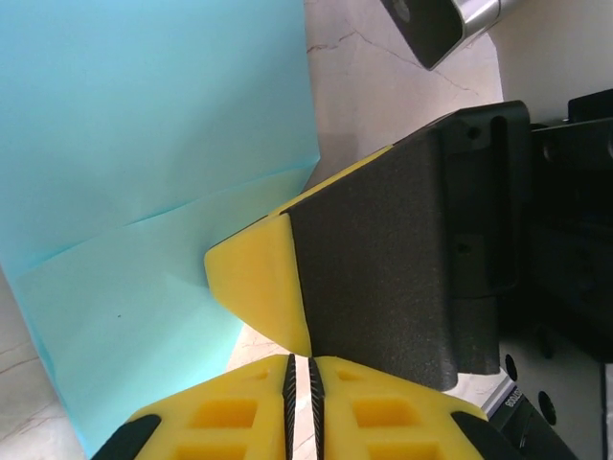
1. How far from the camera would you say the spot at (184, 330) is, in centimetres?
Around 11.3 cm.
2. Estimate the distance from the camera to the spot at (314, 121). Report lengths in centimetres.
Around 13.4 cm.
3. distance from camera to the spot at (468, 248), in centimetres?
Around 8.5 cm.
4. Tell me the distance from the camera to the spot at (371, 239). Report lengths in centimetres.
Around 8.0 cm.
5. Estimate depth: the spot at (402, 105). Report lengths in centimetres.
Around 16.6 cm.
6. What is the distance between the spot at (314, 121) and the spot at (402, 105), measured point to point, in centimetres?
Around 5.3 cm.
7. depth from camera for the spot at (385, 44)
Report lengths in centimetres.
Around 15.3 cm.
